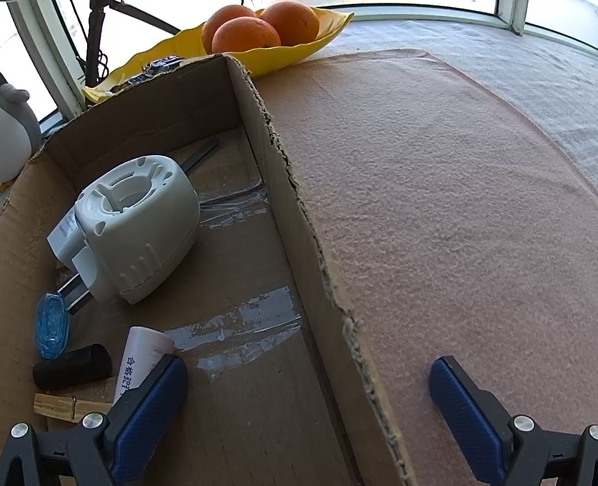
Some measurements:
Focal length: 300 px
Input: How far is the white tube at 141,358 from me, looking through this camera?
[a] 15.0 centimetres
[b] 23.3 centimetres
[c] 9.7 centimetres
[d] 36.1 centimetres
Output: [c] 9.7 centimetres
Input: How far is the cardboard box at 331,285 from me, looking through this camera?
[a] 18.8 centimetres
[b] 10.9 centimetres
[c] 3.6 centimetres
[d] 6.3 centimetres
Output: [d] 6.3 centimetres
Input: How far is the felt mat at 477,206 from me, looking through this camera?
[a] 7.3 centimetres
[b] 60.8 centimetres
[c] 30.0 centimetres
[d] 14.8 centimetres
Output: [d] 14.8 centimetres
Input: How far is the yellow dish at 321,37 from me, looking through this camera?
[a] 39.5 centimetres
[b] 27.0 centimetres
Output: [b] 27.0 centimetres
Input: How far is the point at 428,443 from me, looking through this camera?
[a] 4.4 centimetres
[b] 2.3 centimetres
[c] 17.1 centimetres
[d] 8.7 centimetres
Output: [d] 8.7 centimetres
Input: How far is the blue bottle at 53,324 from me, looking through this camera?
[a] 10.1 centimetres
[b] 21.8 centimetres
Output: [a] 10.1 centimetres
